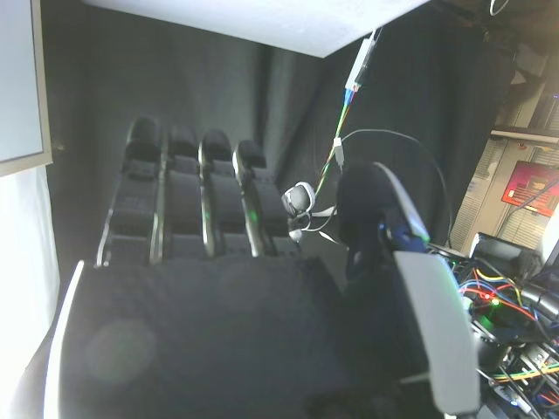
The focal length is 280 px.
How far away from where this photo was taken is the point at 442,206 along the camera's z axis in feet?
4.384

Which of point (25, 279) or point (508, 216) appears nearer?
point (25, 279)

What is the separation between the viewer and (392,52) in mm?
988

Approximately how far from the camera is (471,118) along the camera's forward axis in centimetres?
126.2

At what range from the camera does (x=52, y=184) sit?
2.353ft

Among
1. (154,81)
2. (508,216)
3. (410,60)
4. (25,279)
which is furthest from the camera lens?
(508,216)

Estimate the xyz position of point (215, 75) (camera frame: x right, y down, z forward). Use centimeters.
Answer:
(-18.4, -42.1, 77.1)

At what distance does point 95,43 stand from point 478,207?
1.966 m

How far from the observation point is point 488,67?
123.1 centimetres

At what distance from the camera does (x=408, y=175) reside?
1.185 meters

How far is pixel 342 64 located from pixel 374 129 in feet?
0.886

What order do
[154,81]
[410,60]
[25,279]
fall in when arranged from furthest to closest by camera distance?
[410,60] > [154,81] > [25,279]

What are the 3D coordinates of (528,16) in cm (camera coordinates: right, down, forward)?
(119.5, -100.9, 123.3)

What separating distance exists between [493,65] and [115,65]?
1.573 m

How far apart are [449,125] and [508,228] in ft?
2.630

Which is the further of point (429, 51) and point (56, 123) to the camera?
point (429, 51)

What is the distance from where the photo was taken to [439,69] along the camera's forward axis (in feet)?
3.603

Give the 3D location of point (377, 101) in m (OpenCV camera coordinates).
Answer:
(0.359, -0.459, 1.021)

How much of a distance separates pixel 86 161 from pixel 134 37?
1.134ft

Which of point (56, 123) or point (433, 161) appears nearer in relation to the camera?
point (56, 123)

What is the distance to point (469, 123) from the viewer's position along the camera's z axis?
4.151 feet

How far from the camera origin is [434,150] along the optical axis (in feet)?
3.976

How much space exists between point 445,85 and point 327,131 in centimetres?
63.1
